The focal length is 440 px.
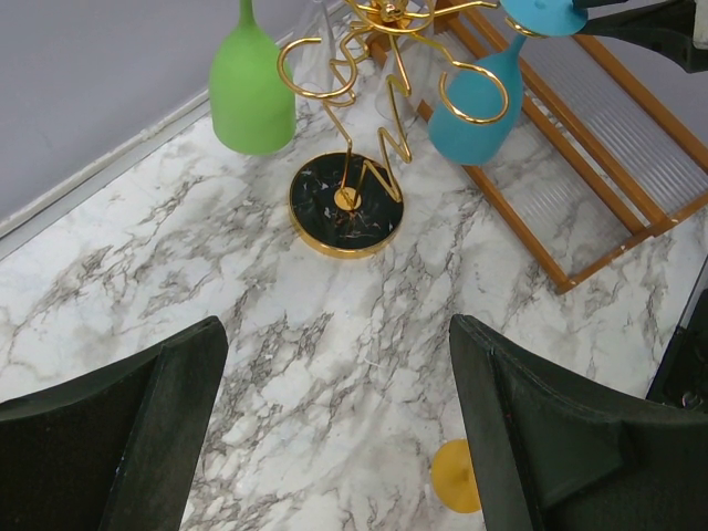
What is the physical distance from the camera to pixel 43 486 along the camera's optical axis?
0.062 meters

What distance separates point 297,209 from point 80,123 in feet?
0.903

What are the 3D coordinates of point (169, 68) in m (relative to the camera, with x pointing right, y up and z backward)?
(-0.247, 0.266, -0.563)

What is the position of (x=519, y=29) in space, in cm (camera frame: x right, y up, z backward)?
(12.2, 18.3, -32.4)

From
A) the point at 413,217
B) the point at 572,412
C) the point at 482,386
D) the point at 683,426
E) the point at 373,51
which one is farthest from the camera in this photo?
the point at 373,51

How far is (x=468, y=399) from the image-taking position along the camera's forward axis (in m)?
0.128

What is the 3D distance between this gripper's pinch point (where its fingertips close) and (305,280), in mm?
396

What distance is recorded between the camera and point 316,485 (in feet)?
1.487

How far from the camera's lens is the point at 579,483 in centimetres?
6.5

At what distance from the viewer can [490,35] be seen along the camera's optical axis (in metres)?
0.541

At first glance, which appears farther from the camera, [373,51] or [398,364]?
[373,51]

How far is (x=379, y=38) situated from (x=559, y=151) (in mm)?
339

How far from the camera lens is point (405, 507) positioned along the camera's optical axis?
459mm

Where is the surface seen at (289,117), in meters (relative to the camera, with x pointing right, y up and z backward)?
(-0.066, 0.147, -0.413)

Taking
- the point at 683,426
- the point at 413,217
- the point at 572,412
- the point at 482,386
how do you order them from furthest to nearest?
the point at 413,217 > the point at 482,386 > the point at 572,412 > the point at 683,426

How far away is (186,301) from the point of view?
0.507 m

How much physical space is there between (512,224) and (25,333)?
60.9 cm

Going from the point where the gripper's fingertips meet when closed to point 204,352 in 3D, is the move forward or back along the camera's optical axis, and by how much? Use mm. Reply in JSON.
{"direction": "back", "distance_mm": 23}

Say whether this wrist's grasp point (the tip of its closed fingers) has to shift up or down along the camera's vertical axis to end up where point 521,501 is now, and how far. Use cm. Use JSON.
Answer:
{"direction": "down", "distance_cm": 2.9}

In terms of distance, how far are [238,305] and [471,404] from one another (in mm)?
428

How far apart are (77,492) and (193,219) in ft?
1.695

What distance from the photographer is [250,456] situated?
45.4 centimetres

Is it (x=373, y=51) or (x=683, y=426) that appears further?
(x=373, y=51)

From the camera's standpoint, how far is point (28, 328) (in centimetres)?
46.8

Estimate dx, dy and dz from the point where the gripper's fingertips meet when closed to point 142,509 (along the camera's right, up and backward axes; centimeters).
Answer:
(-3.8, -3.2, 5.9)

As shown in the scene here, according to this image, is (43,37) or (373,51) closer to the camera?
(43,37)

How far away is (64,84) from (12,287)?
0.232 meters
